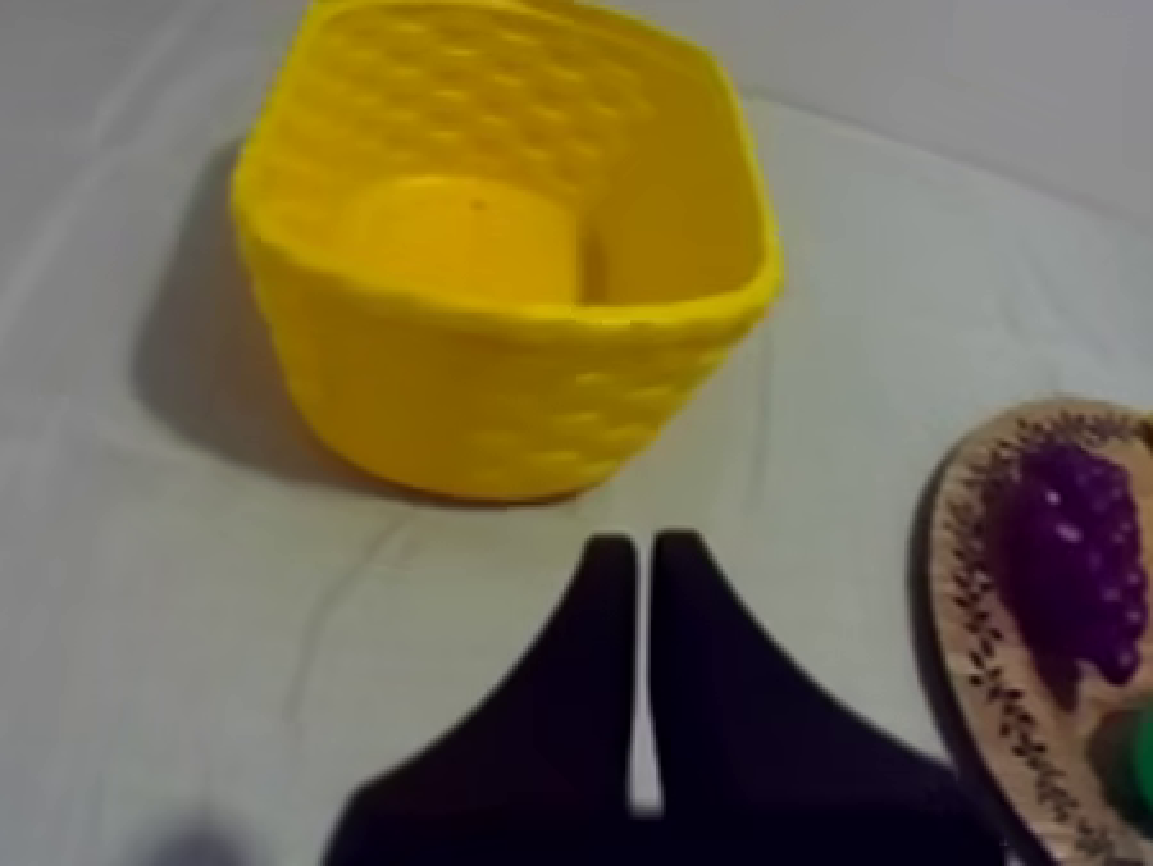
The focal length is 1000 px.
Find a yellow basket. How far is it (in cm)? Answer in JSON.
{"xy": [508, 239], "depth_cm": 48.7}
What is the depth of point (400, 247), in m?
0.461
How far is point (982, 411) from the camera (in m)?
0.513
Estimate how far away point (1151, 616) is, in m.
0.435
